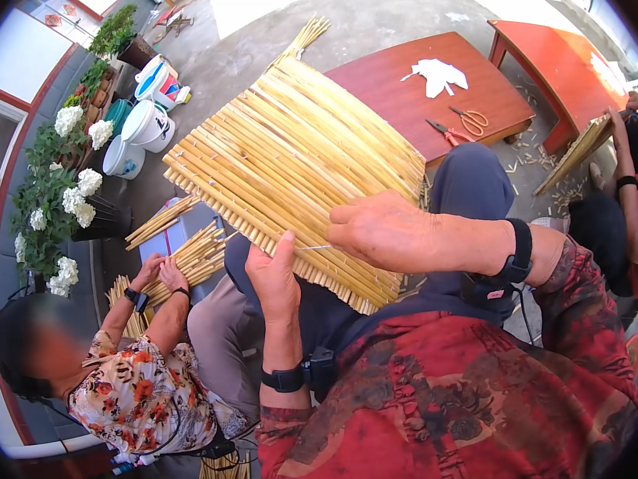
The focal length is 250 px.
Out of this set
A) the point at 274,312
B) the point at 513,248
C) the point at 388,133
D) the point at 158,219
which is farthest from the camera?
the point at 158,219

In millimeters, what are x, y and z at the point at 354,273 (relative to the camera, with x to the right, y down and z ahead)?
(54, 52, 370)

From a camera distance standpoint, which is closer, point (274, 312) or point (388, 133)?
point (274, 312)

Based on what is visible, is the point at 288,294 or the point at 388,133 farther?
the point at 388,133

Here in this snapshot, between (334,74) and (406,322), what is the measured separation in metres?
0.748

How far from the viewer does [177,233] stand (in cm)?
79.2

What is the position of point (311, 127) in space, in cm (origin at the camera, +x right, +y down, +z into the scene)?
(-1.1, -19.1, 39.2)

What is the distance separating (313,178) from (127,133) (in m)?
1.289

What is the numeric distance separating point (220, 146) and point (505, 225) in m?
0.345

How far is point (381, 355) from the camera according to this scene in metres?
0.287

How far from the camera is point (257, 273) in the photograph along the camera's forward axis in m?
0.287

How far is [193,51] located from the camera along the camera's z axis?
1.268 metres

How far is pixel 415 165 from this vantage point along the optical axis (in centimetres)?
52.3

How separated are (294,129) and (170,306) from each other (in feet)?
1.610

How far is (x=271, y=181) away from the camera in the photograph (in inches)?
12.59

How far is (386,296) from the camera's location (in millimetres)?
402

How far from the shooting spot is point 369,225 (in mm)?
214

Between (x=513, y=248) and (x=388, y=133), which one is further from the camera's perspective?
(x=388, y=133)

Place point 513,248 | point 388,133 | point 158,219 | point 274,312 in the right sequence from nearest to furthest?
point 513,248 < point 274,312 < point 388,133 < point 158,219

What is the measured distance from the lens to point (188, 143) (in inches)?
10.25

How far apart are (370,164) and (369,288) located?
0.755 ft

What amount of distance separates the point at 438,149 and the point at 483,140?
0.525 feet

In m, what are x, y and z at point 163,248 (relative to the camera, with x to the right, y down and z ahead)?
(-0.589, 0.034, 0.796)
